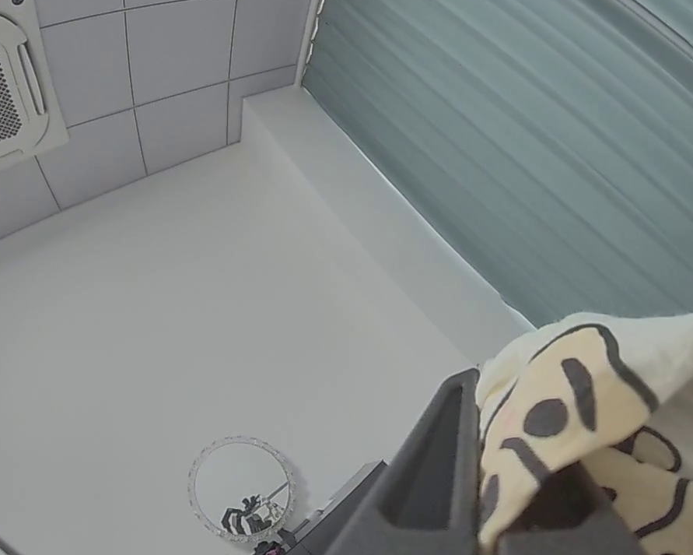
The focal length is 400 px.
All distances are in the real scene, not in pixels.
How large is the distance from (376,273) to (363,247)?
16.4 centimetres

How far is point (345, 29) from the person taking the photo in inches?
84.17

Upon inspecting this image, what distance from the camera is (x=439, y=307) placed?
219.6cm

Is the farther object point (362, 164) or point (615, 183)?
point (362, 164)

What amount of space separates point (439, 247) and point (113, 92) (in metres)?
2.031

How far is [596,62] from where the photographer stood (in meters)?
1.158

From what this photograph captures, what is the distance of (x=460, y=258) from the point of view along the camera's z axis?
2.365 metres

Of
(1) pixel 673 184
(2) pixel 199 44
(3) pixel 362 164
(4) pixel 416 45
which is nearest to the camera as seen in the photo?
(1) pixel 673 184

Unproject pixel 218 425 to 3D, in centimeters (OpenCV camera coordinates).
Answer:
(-66.1, 75.5, 212.8)

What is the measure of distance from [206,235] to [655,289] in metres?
2.521

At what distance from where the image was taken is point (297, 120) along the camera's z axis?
8.615 ft

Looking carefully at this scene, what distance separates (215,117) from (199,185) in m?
0.462

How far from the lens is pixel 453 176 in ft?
6.840

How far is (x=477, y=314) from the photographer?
2.206 meters

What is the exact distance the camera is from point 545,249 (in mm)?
1861

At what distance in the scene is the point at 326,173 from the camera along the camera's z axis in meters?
2.474

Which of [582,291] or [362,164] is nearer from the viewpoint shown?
[582,291]

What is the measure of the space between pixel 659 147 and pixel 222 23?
2.297 metres

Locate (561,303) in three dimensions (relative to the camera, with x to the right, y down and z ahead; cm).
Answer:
(111.2, 18.2, 196.9)

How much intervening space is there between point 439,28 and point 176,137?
1835mm

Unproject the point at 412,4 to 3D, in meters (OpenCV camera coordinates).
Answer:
(0.263, -1.327, 1.678)

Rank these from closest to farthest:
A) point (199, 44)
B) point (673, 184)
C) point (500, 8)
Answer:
1. point (673, 184)
2. point (500, 8)
3. point (199, 44)

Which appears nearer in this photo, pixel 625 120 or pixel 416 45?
pixel 625 120
